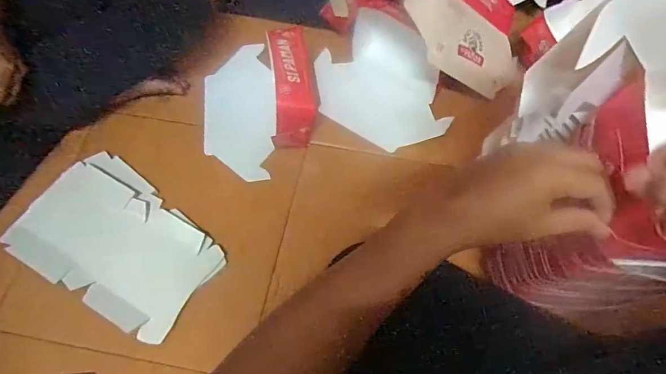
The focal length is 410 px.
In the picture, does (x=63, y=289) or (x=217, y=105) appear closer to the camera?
(x=63, y=289)

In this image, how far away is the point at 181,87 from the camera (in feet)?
2.75

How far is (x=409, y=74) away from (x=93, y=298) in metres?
0.69

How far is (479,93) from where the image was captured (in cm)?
73.9

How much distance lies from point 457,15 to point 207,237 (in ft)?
1.83

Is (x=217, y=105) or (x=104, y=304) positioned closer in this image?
(x=104, y=304)

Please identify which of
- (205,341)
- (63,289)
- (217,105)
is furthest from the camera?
(217,105)

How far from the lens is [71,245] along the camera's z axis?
0.68 m

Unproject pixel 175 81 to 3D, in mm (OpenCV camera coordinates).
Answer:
(-308, -207, 840)

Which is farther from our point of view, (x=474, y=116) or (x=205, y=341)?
(x=474, y=116)

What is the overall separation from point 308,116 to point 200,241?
26.7 centimetres

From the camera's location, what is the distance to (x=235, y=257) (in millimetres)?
681

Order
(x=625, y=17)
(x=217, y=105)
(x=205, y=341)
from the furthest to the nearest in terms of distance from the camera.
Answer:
1. (x=217, y=105)
2. (x=205, y=341)
3. (x=625, y=17)

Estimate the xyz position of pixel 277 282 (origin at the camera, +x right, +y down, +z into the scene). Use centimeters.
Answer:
(-8.8, 15.3, 67.1)

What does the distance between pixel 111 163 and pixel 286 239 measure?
1.117ft

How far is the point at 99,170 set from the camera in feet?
2.43

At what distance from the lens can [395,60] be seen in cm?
84.9

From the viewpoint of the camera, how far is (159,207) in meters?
0.72

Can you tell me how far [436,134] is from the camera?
0.77m

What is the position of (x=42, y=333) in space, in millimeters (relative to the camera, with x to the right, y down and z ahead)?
(-459, 233, 687)

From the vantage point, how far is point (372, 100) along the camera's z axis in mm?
870

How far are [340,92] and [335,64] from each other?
5.4 cm

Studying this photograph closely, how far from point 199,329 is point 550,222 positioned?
20.69 inches
